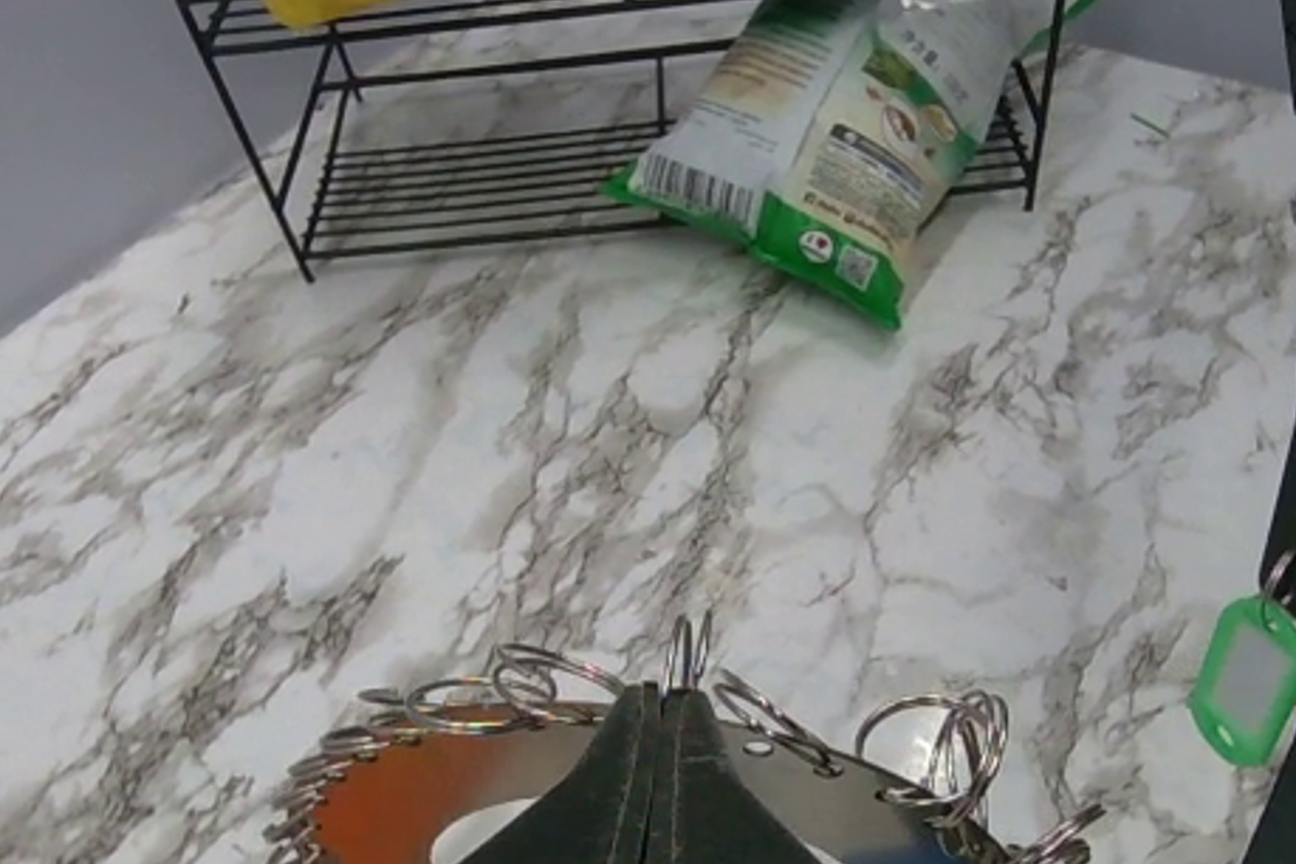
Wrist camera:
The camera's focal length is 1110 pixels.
Input: Towing the green key at (1266, 667) and the green packet at (834, 125) away from the lens together, is the green key at (1266, 667) the trailing one?
Output: yes
Input: Does moving the green packet at (834, 125) a short way to the right in the image take it farther from the green key at (1266, 667)?
Output: no
